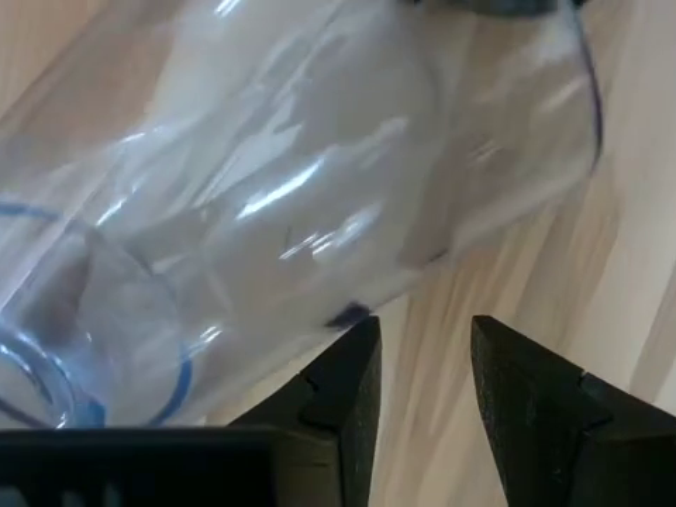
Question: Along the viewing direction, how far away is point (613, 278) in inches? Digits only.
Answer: 5.6

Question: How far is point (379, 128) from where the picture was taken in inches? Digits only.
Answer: 5.4

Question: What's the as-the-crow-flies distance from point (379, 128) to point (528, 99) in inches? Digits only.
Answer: 1.9

